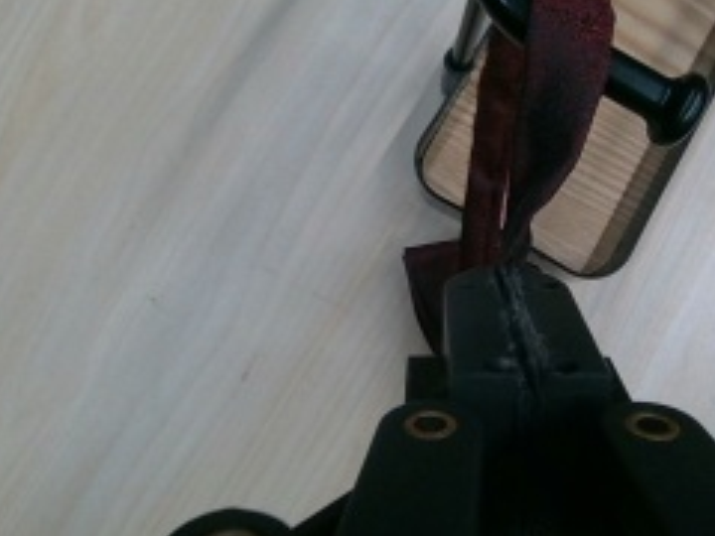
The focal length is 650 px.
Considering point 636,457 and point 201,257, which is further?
point 201,257

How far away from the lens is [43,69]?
313mm

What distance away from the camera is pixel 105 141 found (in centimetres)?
30.8

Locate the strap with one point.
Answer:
(522, 129)

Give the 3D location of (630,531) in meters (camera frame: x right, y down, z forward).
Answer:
(0.028, 0.027, 0.062)

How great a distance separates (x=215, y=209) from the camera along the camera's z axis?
30.1 cm

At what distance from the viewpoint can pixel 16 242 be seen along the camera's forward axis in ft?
1.013

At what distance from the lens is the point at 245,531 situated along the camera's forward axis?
0.061 m

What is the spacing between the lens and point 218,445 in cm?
29.4

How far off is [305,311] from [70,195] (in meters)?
0.117

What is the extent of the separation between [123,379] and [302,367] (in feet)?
0.258

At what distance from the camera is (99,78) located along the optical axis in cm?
31.1

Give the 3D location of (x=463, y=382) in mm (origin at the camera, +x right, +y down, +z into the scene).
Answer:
(14, 15, 81)

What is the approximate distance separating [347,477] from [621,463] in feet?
0.778

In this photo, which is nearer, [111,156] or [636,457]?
[636,457]

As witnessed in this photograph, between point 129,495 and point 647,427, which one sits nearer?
point 647,427

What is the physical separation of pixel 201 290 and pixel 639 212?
19.6 cm

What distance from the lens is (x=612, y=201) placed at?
27.6 cm
